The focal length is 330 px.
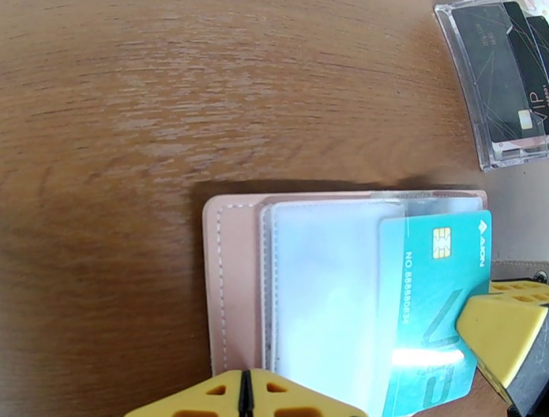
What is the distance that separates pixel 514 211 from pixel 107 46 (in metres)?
0.24

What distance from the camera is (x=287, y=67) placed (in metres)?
0.10

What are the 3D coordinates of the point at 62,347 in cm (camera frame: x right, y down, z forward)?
(-5.4, 3.6, 6.7)

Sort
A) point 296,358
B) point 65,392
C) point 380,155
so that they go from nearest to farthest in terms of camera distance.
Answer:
point 65,392 < point 296,358 < point 380,155

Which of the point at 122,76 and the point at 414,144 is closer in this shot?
the point at 122,76

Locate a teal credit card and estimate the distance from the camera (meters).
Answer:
(433, 302), 0.103 meters

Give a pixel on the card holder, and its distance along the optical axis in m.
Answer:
[234,280], 0.086 m

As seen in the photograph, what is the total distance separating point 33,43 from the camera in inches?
2.47

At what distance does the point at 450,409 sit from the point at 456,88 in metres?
0.18

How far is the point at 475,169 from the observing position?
6.02 inches

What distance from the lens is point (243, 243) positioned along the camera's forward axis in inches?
3.45

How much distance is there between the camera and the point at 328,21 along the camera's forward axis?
0.355 ft

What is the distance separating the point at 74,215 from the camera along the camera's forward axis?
0.07m

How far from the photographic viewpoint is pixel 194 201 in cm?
8.5

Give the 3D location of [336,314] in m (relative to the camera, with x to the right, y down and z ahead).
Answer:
(0.020, 0.033, 0.098)

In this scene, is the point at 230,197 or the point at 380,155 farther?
the point at 380,155

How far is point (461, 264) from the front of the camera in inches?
4.09

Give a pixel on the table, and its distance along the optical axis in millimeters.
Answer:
(107,122), 74 millimeters

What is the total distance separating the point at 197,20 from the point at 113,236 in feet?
0.22

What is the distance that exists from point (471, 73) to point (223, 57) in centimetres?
14.3

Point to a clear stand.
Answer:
(463, 50)
